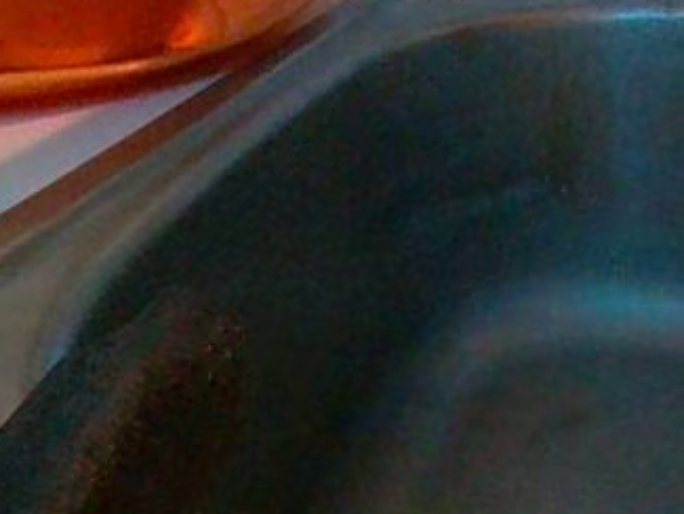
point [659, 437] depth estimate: 365 mm.
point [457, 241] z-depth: 402 mm.
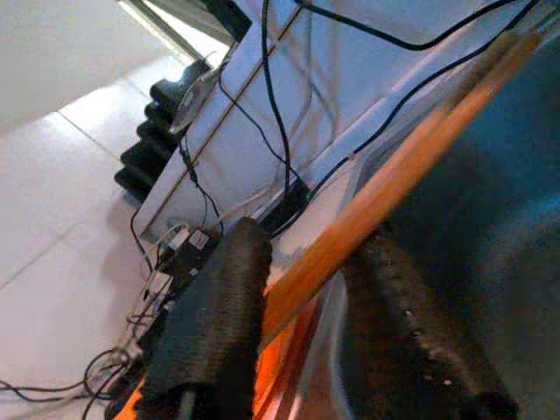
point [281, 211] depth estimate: 602 mm.
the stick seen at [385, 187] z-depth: 89 mm.
